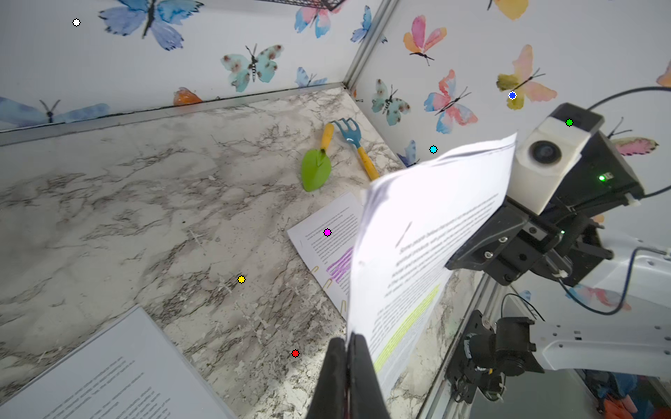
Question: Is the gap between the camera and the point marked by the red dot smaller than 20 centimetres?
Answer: No

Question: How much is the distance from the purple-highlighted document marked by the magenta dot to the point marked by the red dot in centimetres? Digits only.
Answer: 21.9

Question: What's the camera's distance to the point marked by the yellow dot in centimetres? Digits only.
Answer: 39.0

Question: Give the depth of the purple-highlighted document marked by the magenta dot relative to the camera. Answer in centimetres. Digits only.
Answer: 50.9

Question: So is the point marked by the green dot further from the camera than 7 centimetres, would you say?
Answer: Yes

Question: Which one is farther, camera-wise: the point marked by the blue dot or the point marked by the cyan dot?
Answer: point marked by the cyan dot

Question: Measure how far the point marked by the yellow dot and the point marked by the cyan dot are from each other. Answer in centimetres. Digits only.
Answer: 65.3

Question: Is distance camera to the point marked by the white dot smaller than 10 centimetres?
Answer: No

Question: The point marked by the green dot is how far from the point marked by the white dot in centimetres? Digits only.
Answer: 56.1

